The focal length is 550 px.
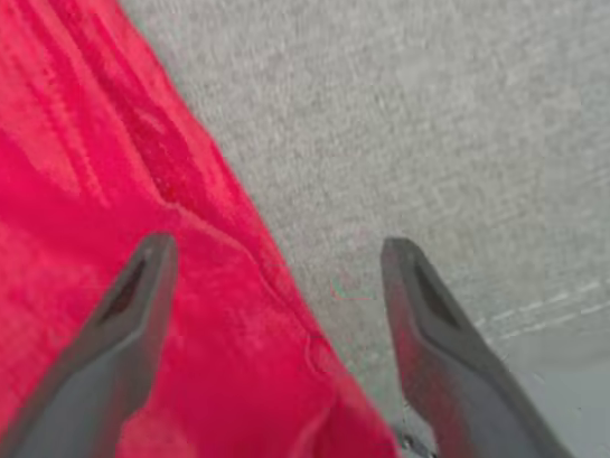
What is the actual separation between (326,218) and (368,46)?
0.039 meters

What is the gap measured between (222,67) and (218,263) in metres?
0.045

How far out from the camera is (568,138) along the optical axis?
12.4cm

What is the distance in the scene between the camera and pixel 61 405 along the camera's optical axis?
6.9 centimetres

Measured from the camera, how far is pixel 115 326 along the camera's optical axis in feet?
0.270

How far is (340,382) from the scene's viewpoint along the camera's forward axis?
0.428ft

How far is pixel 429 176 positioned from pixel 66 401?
88 mm

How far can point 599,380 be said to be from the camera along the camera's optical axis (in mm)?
139

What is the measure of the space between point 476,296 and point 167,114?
0.083m

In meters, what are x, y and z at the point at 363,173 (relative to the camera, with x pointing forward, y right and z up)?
(0.125, 0.013, 0.013)

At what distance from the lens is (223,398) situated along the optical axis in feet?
0.433

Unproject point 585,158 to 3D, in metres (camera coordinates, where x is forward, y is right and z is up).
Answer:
(0.125, 0.062, 0.016)

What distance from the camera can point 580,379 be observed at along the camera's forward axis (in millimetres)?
139

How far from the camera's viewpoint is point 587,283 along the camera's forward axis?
132 mm

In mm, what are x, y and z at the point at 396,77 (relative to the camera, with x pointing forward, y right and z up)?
(121, 20, 33)

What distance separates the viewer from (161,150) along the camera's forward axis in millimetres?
124

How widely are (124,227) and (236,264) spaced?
1.06 inches

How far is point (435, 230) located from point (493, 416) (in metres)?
0.061
